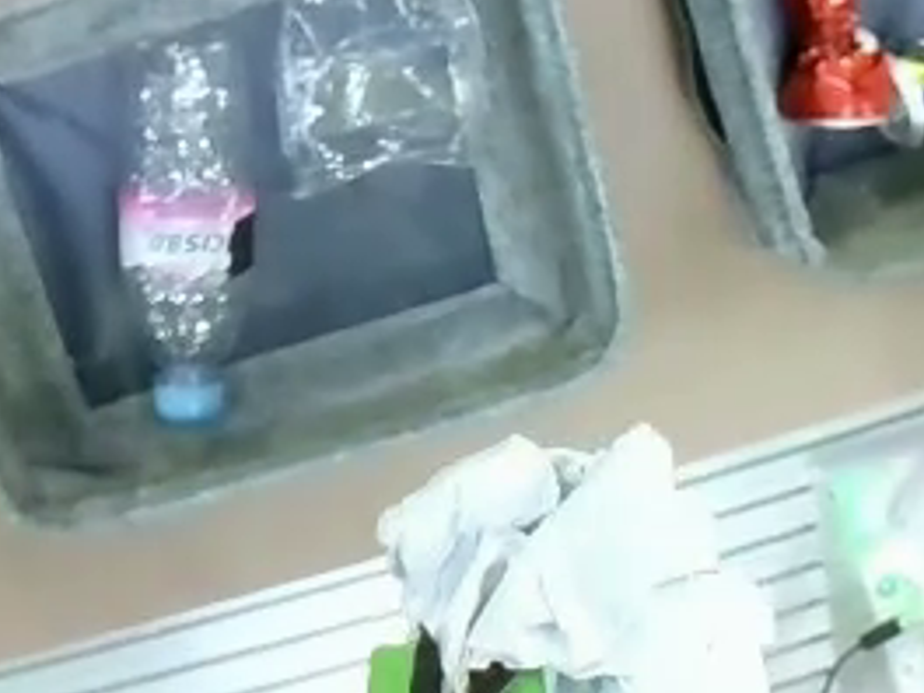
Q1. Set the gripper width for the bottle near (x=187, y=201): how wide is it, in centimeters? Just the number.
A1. 4.8

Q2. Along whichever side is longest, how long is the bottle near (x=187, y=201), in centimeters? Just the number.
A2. 16.5

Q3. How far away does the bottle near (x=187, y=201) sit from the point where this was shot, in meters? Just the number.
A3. 0.524

